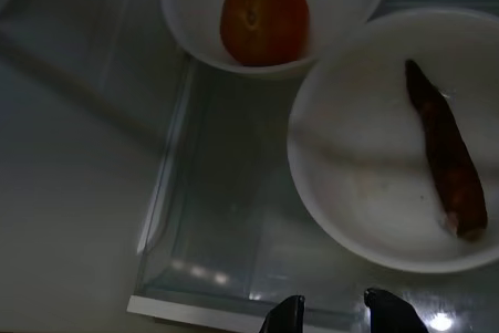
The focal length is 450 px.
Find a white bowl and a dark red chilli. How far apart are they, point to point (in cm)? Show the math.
White bowl: at (329, 139), depth ≈ 27.9 cm
Dark red chilli: at (447, 160), depth ≈ 26.1 cm
Difference in the image plane ≈ 7.0 cm
Depth difference = 27.9 - 26.1 = 1.8 cm
Straight-line distance = sqrt(difference in the image plane^2 + depth difference^2) = sqrt(7.0^2 + 1.8^2) = 7.2 cm
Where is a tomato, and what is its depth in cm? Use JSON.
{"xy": [263, 16], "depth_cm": 28.2}
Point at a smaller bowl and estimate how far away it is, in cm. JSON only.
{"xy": [191, 7], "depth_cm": 30.9}
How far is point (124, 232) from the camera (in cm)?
27.4
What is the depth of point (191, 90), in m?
0.326
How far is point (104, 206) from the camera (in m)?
0.260
